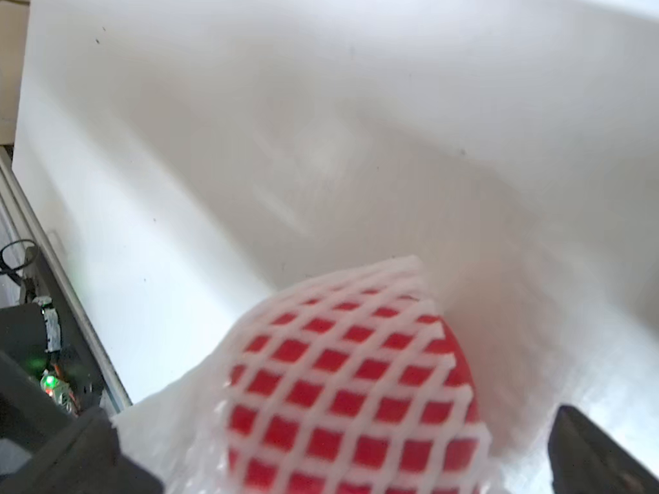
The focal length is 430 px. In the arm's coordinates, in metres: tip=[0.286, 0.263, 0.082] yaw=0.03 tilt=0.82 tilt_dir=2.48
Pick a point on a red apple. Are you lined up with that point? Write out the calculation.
Red apple: at (353, 411)
Where the gripper would land if lowered straight down: (389, 394)
Gap right in the image ≈ -0.004 m
Gap up in the image ≈ -0.002 m
Image right, in the arm's axes = (cos(yaw), sin(yaw)) = (cos(0.03), sin(0.03)) = (1.000, 0.030)
Image up, in the arm's axes = (-sin(yaw), cos(yaw)) = (-0.030, 1.000)
Move = gap right × image right + gap up × image up = -0.004 × (1.000, 0.030) + (-0.002) × (-0.030, 1.000) = (-0.004, -0.002) m
Target = tip + move = (0.286, 0.263) + (-0.004, -0.002) = (0.282, 0.261) m
Length of the move = √((-0.004)² + (-0.002)²) = 0.004 m
Lined up (within 0.02 m)? 0.004 < 0.02, so yes
